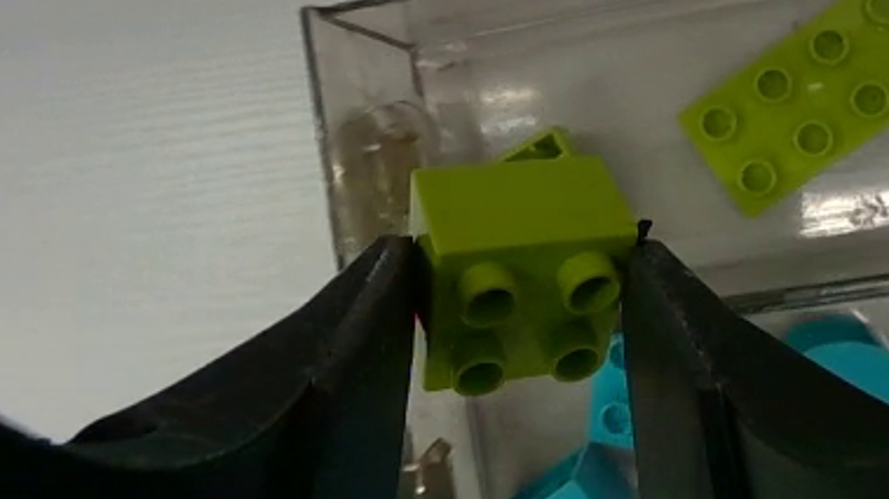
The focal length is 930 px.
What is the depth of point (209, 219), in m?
0.281
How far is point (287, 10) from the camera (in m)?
0.278
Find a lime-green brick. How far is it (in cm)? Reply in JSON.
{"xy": [528, 240], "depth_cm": 13.1}
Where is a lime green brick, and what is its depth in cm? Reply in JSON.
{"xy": [871, 57], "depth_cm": 22.1}
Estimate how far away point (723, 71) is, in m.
0.248
